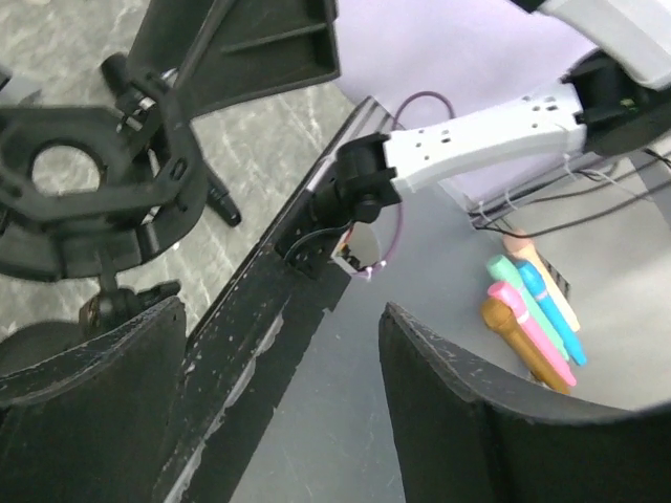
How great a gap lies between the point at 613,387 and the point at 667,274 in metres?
0.33

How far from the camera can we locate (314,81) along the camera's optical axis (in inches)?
8.47

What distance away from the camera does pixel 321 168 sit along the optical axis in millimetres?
677

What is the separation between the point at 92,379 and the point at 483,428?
66 mm

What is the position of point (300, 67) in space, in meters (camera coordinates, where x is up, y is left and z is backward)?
(0.087, 0.017, -0.214)

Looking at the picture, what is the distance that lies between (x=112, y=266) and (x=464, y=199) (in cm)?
77.0

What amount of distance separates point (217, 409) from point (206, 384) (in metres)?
0.03

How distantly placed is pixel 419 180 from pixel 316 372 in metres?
0.25

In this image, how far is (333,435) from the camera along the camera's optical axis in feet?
1.73

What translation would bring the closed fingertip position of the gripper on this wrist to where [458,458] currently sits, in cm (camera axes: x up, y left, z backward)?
(-1.6, -3.8, 7.3)

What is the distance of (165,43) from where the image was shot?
0.26m

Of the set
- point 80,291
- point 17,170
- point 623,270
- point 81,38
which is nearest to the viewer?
point 17,170

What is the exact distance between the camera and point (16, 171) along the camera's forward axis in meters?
0.19

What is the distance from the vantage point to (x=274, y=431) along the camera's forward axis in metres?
0.48

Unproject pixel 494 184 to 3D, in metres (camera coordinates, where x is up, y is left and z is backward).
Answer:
(0.120, -0.284, -0.838)

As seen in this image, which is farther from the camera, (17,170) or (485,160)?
(485,160)

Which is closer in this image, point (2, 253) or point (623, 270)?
point (2, 253)

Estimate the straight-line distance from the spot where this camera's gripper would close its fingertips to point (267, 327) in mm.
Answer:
388

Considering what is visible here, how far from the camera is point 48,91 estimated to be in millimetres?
469

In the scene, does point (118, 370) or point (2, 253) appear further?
point (2, 253)

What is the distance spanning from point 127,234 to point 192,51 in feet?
0.27

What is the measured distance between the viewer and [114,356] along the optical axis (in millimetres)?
90

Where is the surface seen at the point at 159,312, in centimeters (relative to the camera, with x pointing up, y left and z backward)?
(-1.7, 4.8, -12.1)

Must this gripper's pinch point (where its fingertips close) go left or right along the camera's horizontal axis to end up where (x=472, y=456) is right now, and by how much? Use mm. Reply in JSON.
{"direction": "right", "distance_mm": 38}

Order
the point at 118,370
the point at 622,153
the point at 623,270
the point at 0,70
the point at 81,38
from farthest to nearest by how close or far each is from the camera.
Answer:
the point at 623,270 → the point at 81,38 → the point at 622,153 → the point at 0,70 → the point at 118,370

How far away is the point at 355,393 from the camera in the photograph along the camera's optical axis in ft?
1.85

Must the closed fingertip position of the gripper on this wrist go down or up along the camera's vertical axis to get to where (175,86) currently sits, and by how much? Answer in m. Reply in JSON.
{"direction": "up", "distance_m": 0.092}
